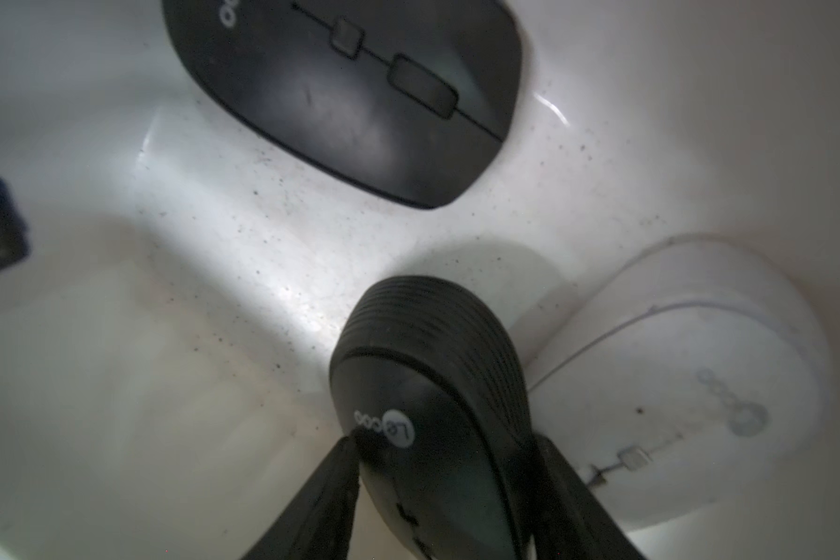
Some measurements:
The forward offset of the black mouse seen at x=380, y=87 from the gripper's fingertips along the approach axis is 22 millimeters.
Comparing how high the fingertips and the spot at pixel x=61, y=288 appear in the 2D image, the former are lower.
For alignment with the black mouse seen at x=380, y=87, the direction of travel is left.
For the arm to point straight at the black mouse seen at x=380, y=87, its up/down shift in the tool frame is 92 millimeters up.
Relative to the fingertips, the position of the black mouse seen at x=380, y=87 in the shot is higher.
